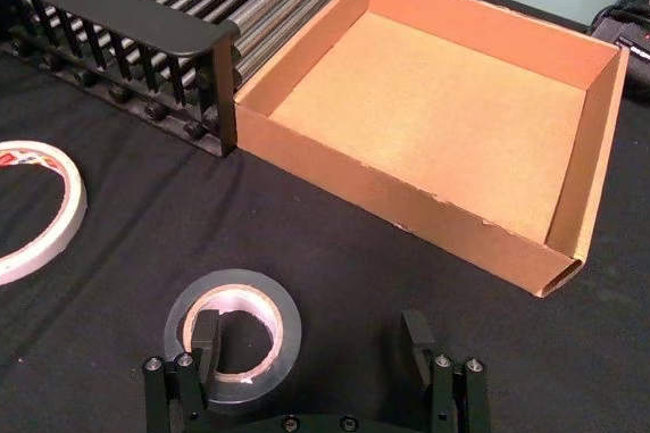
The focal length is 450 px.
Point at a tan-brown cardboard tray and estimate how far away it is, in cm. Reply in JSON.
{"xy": [457, 115], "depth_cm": 31.7}
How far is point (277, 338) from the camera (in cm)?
19.9
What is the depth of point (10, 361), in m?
0.205
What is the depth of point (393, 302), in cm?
23.0
